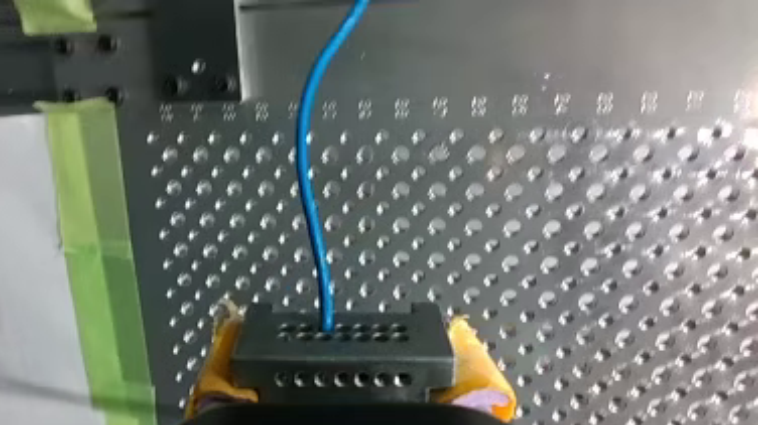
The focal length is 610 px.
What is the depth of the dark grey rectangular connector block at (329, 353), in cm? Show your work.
Real span ≈ 4.2 cm
Edges: (234, 353), (452, 353)
Span in the image = 452 - 234 = 218 px
Depth = focal length · real span / span in the image = 610 · 4.2 / 218 = 11.8 cm
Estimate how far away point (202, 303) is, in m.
0.390
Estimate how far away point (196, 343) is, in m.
0.399
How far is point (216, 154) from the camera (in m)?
0.358
